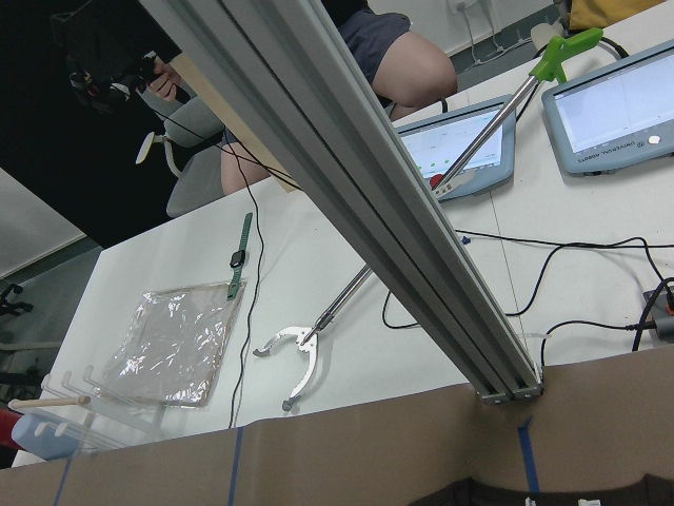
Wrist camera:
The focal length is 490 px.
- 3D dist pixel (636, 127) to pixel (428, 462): 592 millimeters
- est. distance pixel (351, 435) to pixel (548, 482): 237 millimeters
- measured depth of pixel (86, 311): 1360 millimeters
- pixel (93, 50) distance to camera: 712 millimeters
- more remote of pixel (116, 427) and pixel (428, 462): Pixel (116, 427)
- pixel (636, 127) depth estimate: 747 millimeters
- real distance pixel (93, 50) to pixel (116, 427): 721 millimeters
